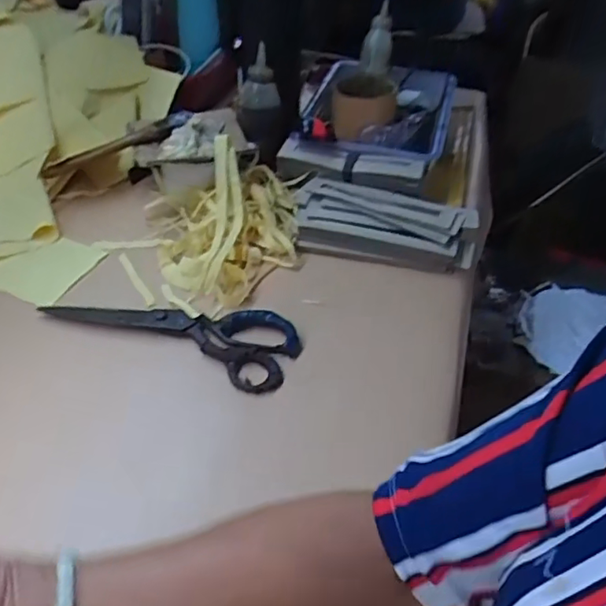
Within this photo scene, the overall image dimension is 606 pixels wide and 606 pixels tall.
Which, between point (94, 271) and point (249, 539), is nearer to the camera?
point (249, 539)

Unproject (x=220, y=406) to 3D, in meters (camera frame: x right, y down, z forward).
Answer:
(-0.068, 0.086, 0.483)

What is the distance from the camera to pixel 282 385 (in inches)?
18.93

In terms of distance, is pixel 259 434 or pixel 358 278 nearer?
pixel 259 434

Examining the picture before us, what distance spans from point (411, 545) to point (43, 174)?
0.535m

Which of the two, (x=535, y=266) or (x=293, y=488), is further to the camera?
(x=535, y=266)

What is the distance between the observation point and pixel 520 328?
0.732 metres

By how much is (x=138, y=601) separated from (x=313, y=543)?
0.089 meters

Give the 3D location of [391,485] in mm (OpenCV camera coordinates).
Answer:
(49, 100, 319)

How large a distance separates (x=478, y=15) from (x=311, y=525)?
7.273 ft

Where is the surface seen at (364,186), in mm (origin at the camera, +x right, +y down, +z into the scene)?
(66, -124, 621)

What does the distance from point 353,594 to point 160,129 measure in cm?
49.5

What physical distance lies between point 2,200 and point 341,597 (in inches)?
20.74

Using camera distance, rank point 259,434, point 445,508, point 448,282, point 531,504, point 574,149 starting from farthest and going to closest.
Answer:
point 574,149
point 448,282
point 259,434
point 445,508
point 531,504

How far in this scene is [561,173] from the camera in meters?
0.898

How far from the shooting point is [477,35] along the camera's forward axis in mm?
2167

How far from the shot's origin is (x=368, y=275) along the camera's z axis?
0.585 metres

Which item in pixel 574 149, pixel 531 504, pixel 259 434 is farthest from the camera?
pixel 574 149

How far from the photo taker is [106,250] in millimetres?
605

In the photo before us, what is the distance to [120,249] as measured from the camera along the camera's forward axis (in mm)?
604

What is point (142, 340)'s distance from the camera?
510mm

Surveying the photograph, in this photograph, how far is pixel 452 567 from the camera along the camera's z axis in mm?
283

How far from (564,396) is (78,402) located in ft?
1.300
